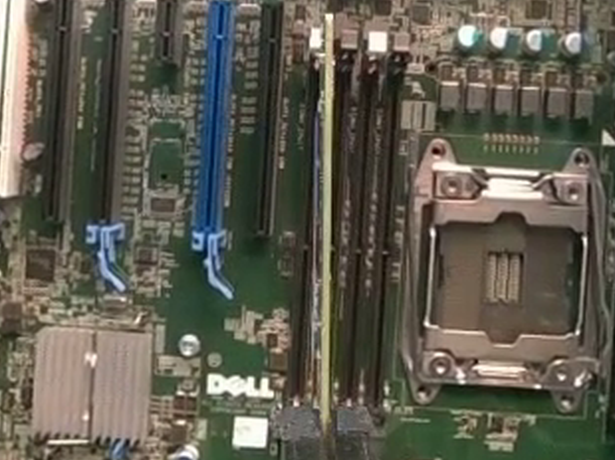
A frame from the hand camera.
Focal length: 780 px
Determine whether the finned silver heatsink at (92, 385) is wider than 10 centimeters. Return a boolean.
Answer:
false
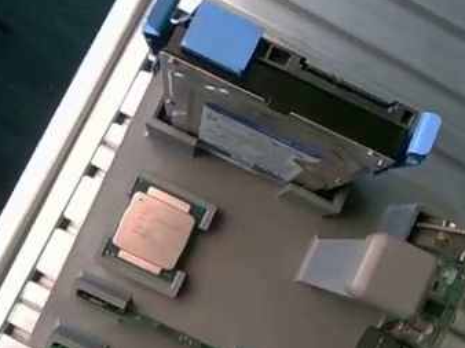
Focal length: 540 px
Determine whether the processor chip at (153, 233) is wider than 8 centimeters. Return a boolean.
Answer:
false
